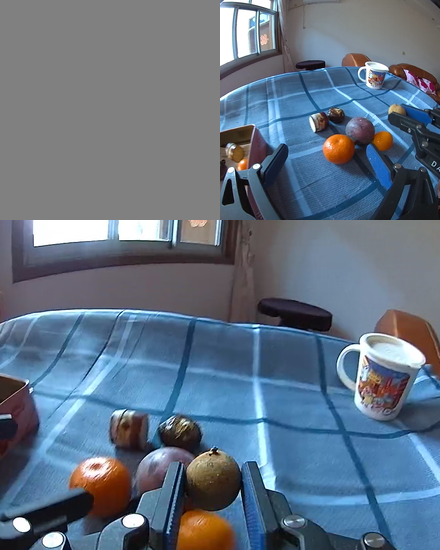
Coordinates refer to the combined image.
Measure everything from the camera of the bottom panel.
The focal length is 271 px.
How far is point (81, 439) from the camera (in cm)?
24.1
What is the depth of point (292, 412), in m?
0.316
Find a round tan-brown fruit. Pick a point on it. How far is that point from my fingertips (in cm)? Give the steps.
Where the fingertips would meet: at (212, 473), depth ~ 12.9 cm
Round tan-brown fruit: at (213, 484), depth ~ 10.5 cm
Forward = object depth - fingertip depth = 10.5 - 12.9 = -2.4 cm
Right of the fingertips ~ 0.0 cm
Down from the fingertips ~ -0.3 cm
Total distance = sqrt(forward**2 + right**2 + down**2) = sqrt((-2.4)**2 + 0.0**2 + (-0.3)**2) = 2.4 cm
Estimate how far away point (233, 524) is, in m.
0.180
